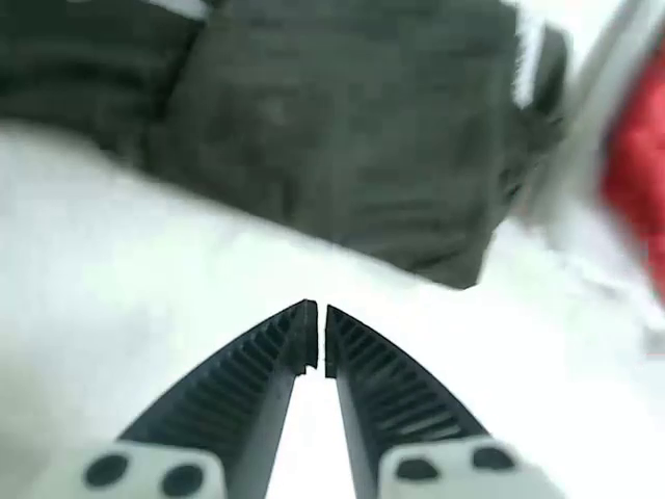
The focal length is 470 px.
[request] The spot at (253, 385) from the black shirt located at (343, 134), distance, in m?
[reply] 0.120 m.
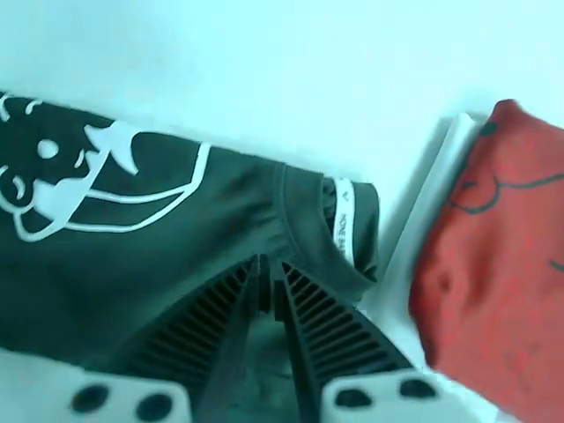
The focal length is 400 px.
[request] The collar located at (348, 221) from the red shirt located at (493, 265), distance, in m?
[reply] 0.077 m.
